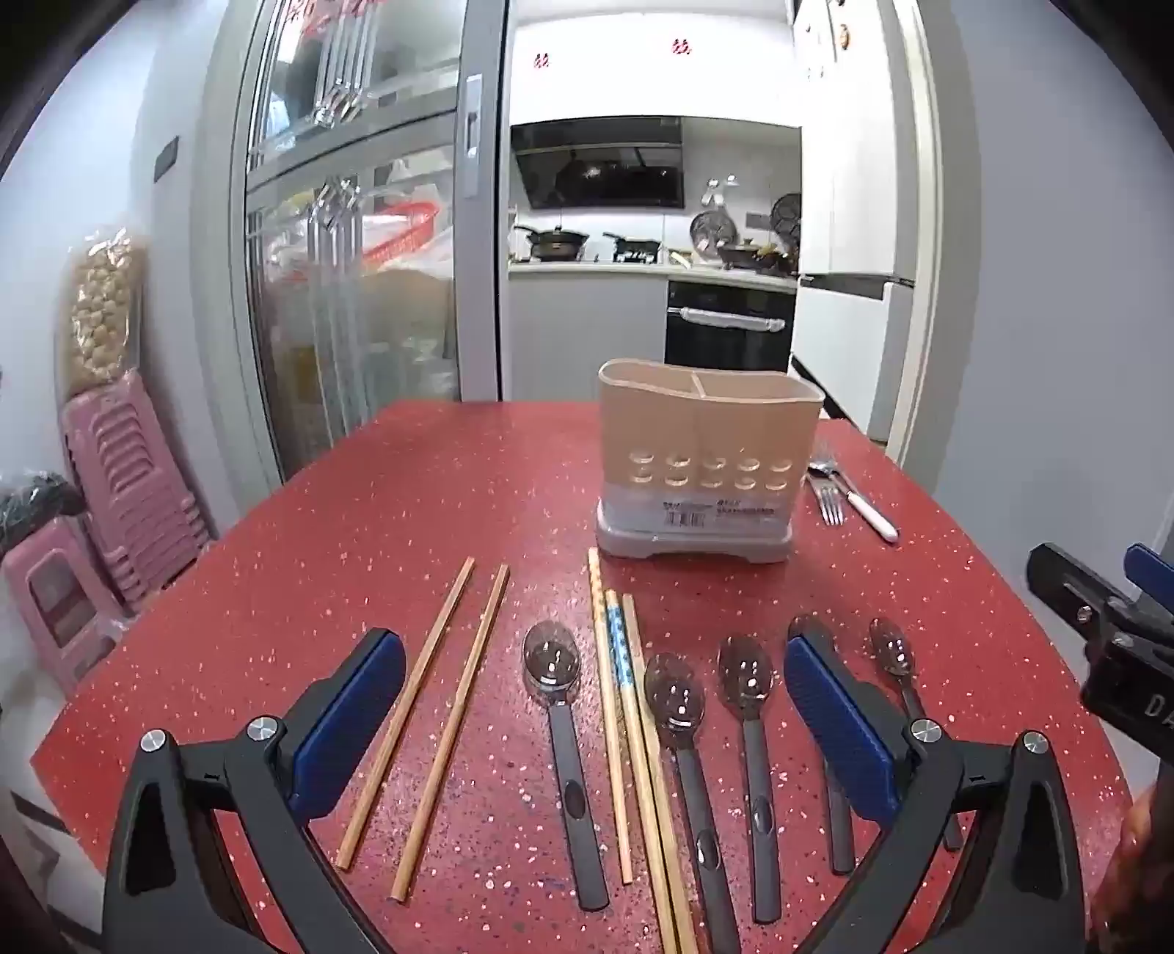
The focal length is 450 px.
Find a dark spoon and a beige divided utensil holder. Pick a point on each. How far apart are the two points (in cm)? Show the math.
Dark spoon: at (743, 664), depth: about 25.1 cm
Beige divided utensil holder: at (706, 455), depth: about 30.9 cm
Difference across the image: about 13.1 cm
Depth difference = 30.9 - 25.1 = 5.8 cm
Distance = sqrt(difference across the image^2 + depth difference^2) = sqrt(13.1^2 + 5.8^2) = 14.3 cm
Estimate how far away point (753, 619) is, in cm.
29.2
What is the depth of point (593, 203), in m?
2.140
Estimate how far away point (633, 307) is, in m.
1.934
